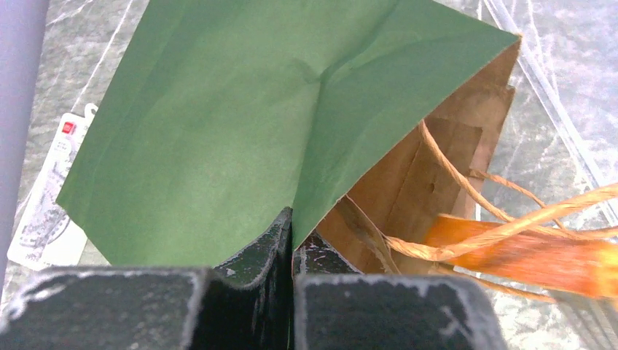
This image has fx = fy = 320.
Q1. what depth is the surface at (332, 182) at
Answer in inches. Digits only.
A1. 4.7

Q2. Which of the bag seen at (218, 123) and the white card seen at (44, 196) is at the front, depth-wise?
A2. bag

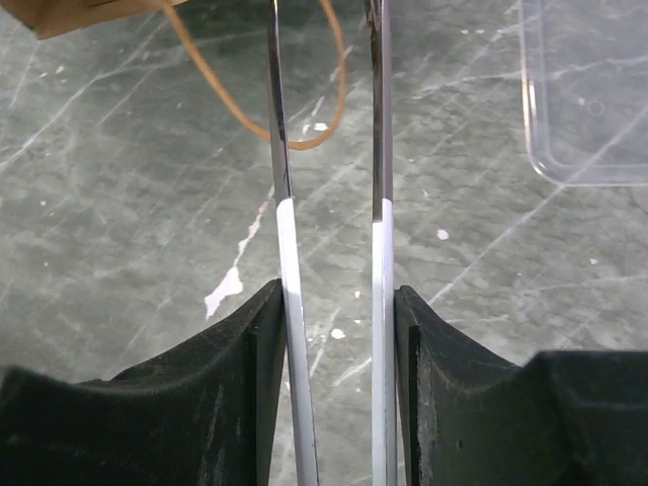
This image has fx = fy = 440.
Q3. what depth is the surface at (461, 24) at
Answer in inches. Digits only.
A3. 11.8

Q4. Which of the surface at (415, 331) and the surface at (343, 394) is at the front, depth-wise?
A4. surface at (415, 331)

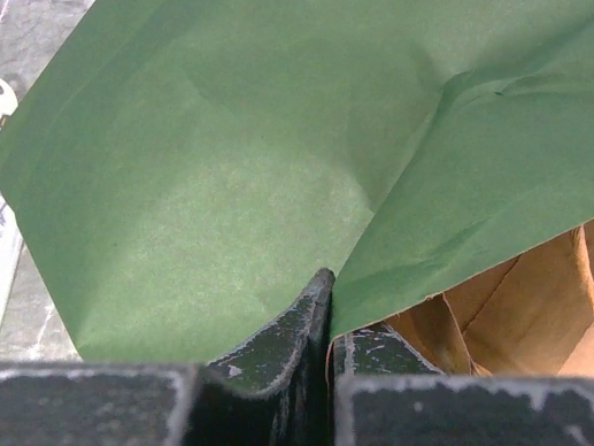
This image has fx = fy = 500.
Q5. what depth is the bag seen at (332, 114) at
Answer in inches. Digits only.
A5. 7.8

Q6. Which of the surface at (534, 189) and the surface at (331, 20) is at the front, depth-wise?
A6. surface at (534, 189)

